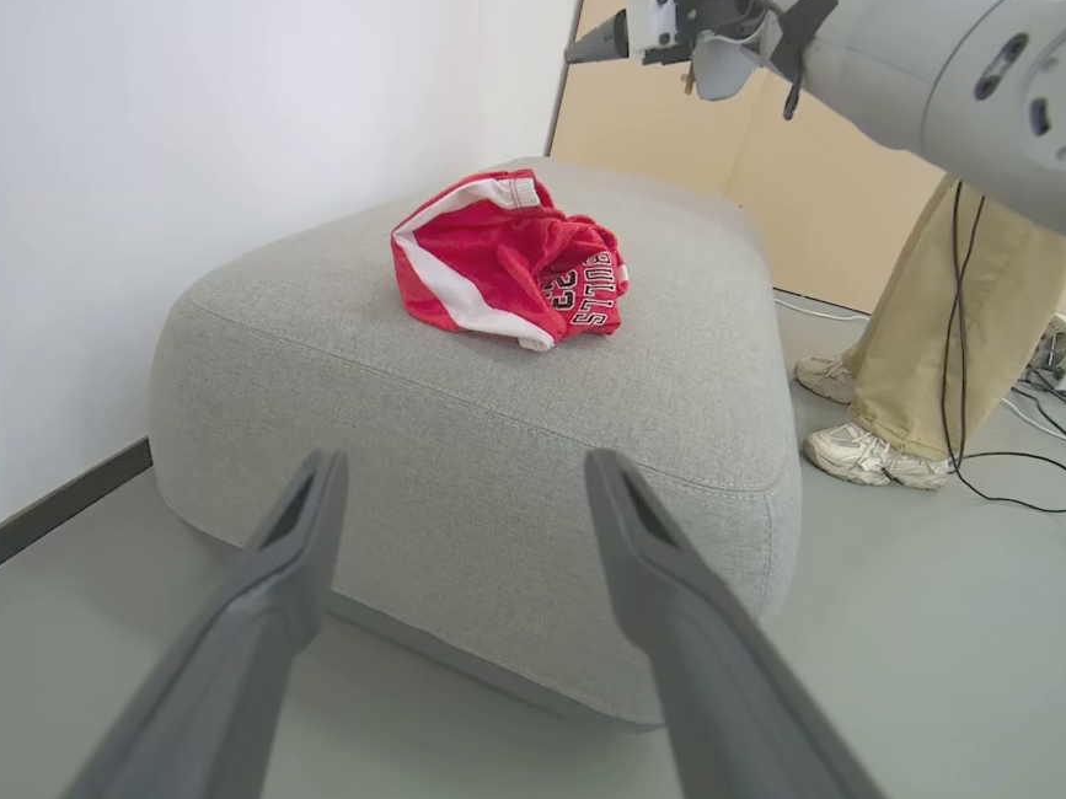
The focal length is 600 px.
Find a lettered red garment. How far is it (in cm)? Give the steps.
Pixel: (508, 267)
Endpoints: (401, 291), (613, 235)
Size in pixels = sqrt((613 - 401)^2 + (291 - 235)^2) = 219 px
Real size ≈ 17.6 cm
Depth = focal length * real size / size in pixels = 600 * 17.6 / 219 = 48.2 cm
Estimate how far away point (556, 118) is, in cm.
190.1
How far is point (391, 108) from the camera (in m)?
1.026
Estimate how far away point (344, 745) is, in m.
0.553
